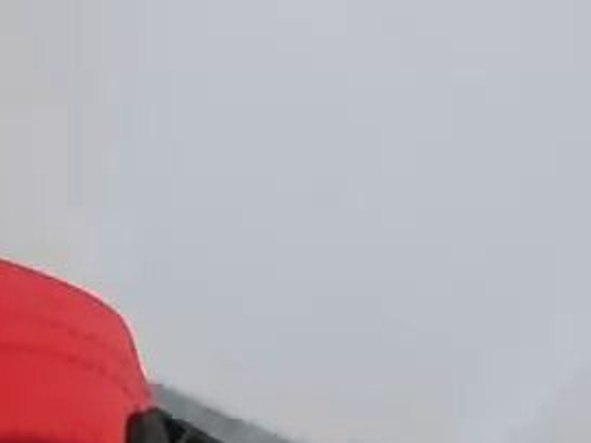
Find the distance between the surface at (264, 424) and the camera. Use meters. 0.588 meters
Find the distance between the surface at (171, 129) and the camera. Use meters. 0.490 meters
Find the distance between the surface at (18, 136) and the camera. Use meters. 0.476 meters
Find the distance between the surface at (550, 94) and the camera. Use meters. 0.489 meters
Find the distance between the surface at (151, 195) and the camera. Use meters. 0.510 meters
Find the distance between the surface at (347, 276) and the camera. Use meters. 0.553 meters
